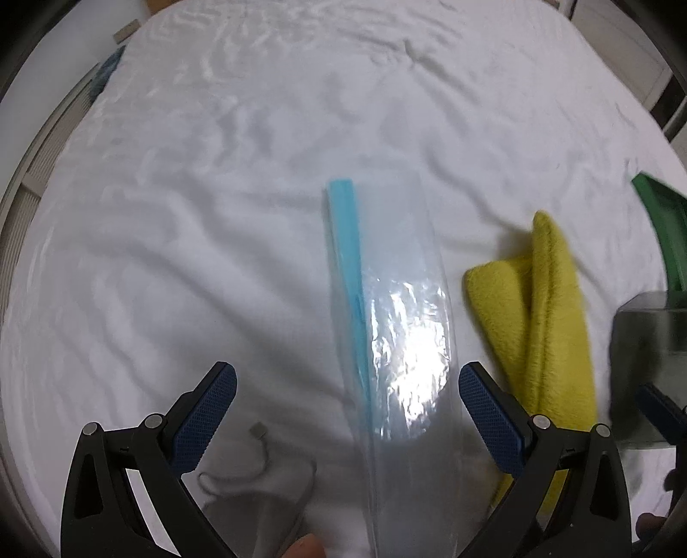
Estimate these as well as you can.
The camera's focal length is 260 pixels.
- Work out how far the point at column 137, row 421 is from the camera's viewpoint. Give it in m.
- 0.105 m
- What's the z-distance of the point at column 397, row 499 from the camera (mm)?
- 93 mm
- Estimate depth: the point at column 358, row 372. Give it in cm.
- 11.1 cm
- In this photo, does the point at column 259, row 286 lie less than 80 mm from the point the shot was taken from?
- No
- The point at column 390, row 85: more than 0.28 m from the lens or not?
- No
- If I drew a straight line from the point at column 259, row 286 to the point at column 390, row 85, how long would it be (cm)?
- 18.7 cm
